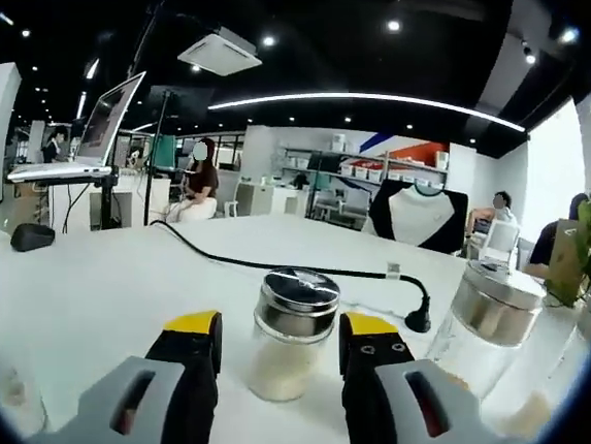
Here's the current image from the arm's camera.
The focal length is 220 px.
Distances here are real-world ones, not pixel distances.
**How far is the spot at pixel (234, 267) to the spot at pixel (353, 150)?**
5236 millimetres

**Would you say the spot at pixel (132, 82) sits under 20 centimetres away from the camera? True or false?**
False

